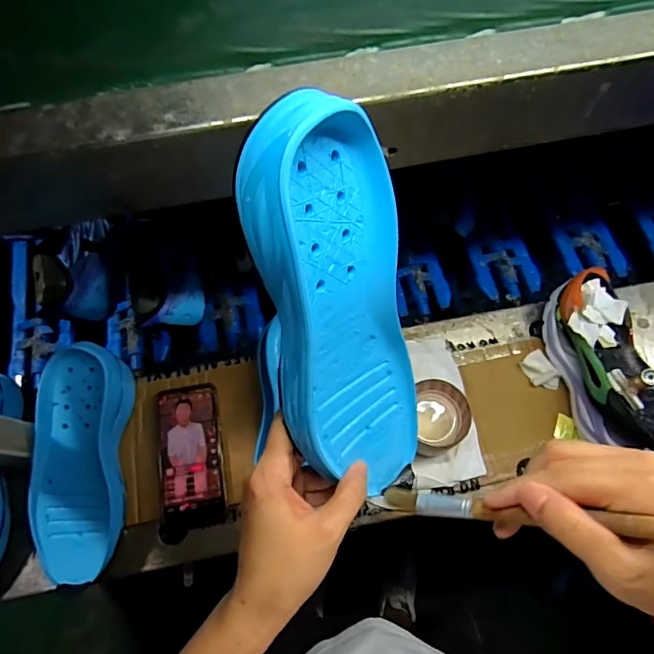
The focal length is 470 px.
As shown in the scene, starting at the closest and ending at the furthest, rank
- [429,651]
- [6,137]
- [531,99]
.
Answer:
[6,137] → [531,99] → [429,651]

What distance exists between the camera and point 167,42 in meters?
0.318

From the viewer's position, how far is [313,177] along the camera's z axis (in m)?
0.242

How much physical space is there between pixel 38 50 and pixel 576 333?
588 mm

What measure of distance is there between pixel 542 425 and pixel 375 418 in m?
0.373

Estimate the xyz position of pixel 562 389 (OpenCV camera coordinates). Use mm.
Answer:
(305, 82, 612)

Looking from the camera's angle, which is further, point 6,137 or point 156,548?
point 156,548

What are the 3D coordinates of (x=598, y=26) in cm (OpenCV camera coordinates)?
(18.4, -20.3, 32.0)

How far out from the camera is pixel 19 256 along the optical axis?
0.736m

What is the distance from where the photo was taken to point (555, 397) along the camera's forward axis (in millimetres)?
612

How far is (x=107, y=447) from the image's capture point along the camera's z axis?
1.784 feet

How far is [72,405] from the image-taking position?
544 millimetres

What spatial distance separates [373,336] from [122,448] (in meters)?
0.425

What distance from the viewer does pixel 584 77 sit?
325 millimetres

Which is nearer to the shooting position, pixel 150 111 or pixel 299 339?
pixel 299 339

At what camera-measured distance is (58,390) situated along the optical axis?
54.5cm

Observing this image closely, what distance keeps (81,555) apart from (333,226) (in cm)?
48.9

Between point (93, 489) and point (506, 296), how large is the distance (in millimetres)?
603

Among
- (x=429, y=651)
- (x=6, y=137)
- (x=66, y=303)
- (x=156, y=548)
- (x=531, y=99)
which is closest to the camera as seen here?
(x=6, y=137)

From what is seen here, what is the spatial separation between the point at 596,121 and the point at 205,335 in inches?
21.04

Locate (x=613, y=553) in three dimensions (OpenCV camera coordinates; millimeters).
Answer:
(140, 111, 231)

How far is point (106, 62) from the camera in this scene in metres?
0.308
